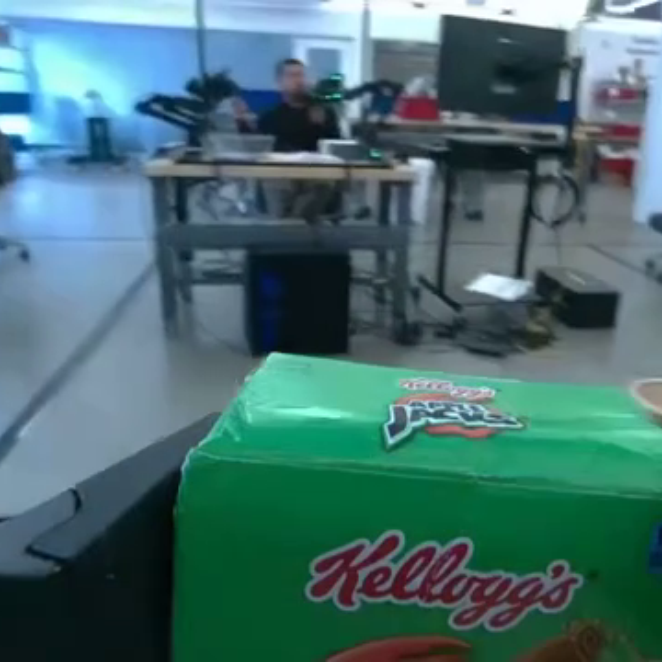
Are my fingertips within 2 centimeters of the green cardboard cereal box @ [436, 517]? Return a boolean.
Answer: false
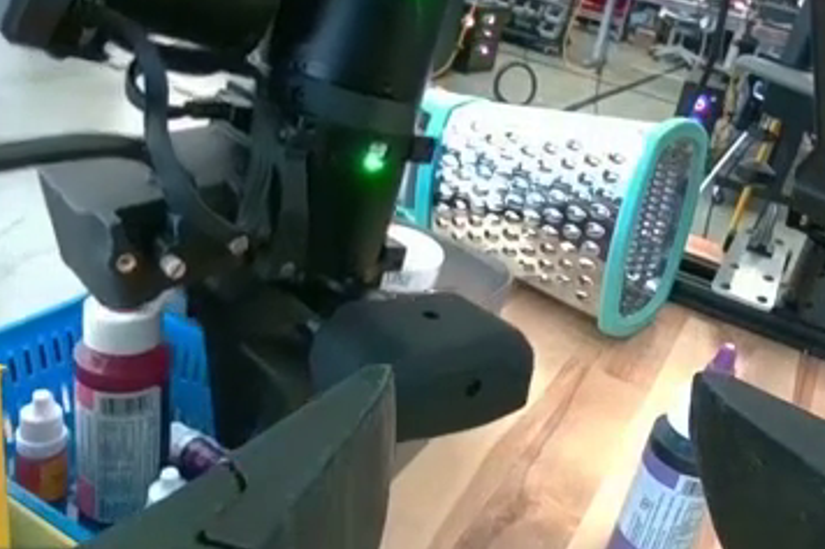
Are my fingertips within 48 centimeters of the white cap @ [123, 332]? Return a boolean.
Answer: true
